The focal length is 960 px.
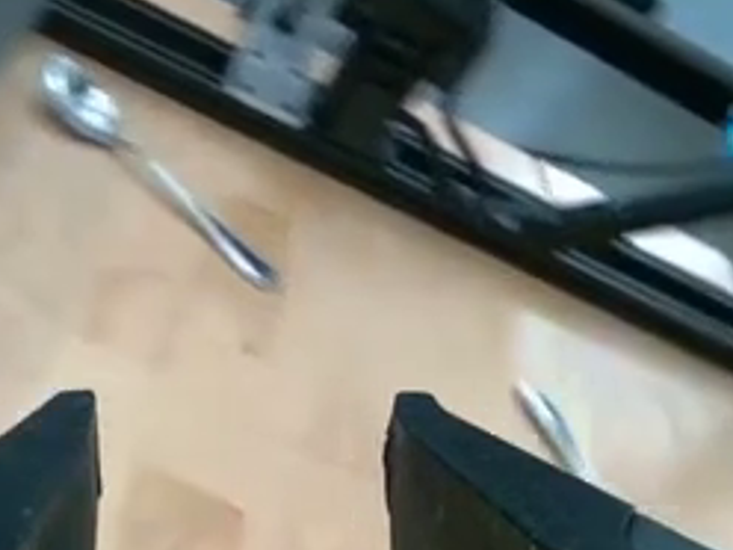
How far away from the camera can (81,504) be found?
0.278 feet

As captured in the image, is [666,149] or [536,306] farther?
[666,149]

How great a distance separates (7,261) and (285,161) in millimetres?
232

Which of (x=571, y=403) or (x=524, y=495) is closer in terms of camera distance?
(x=524, y=495)

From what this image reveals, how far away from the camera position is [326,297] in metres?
0.524

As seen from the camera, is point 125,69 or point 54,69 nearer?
point 54,69

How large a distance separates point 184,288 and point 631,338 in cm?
32.7

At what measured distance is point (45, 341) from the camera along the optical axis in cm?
39.2

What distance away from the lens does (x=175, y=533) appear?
1.179 ft

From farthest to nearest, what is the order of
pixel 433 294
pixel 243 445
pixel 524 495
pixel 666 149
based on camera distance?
pixel 666 149
pixel 433 294
pixel 243 445
pixel 524 495

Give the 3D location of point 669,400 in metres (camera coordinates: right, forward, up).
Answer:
(0.178, 0.628, -0.076)

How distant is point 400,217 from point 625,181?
0.288 meters

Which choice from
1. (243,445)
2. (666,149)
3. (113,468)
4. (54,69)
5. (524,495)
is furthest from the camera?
(666,149)

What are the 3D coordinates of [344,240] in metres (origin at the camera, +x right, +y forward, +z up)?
(-0.015, 0.574, 0.020)

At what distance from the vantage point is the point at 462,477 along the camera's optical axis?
92mm

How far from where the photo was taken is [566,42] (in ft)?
3.627

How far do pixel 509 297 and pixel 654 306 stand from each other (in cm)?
11.5

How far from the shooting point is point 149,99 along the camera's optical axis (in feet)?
1.896

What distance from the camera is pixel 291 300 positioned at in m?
0.504

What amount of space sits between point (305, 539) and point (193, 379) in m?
0.086

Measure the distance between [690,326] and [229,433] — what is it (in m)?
0.386

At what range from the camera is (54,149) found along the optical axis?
494 mm

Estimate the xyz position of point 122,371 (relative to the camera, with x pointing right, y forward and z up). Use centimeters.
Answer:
(-10.5, 40.3, -4.2)
